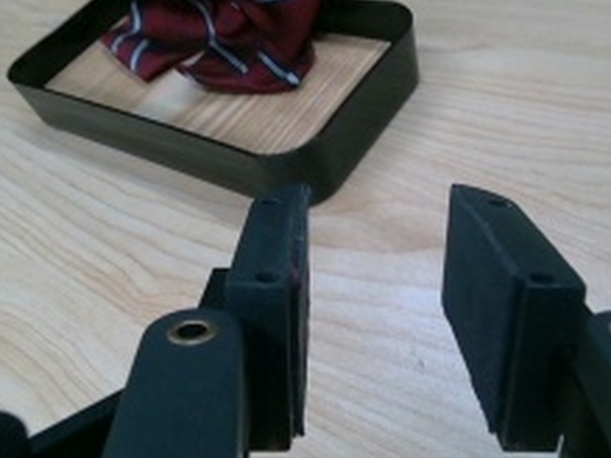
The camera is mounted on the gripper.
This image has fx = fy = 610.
Next, the distance between the tray seen at <297, 160> and pixel <461, 194>. Give it in inches. Round it.
5 inches
What's the camera's distance to the tray seen at <297, 160> in inches? Round it.
8 inches
So how far is pixel <472, 219> from pixel <364, 188> in inches? Round it.
6 inches
Give me the depth of pixel <364, 188>. Give it in inches. Round it.
9 inches
How far is it from pixel <419, 40> over to pixel <405, 57> in inches? Round it.
2 inches
Give me the direct distance from pixel <475, 328> to pixel <364, 230>. Give it in inches. Round it.
5 inches
Which is further into the scene, pixel <364, 230> or pixel <419, 40>?
pixel <419, 40>
